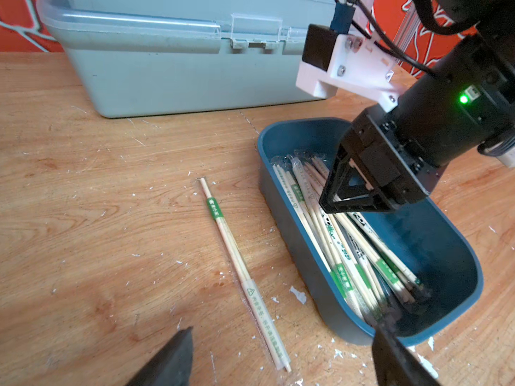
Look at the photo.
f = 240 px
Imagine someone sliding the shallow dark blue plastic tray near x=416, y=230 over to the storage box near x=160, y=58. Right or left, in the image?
left

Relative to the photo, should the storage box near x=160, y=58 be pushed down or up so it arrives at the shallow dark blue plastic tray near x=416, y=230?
down

